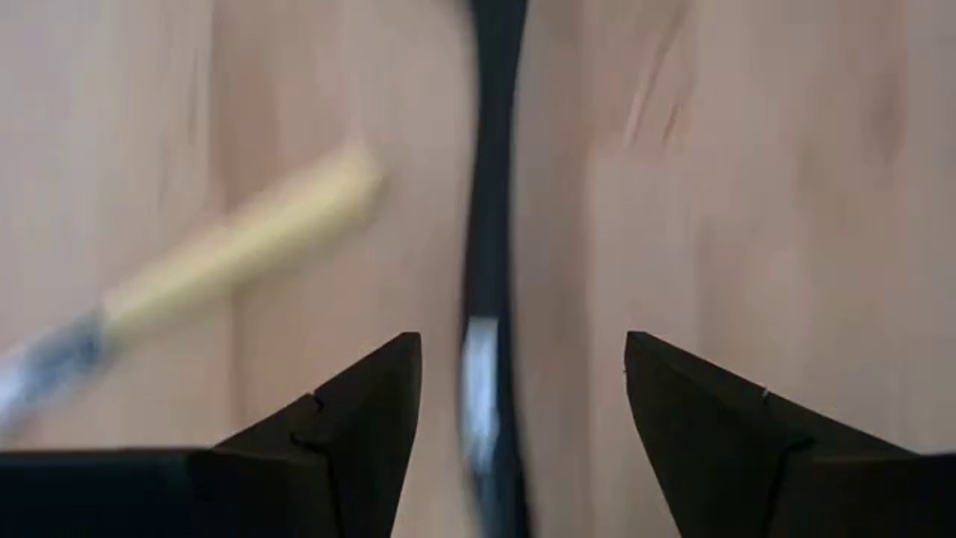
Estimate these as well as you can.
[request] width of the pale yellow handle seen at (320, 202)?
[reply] 2.1 centimeters
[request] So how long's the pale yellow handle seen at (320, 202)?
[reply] 11.5 centimeters
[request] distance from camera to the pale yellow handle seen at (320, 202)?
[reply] 17.2 centimeters
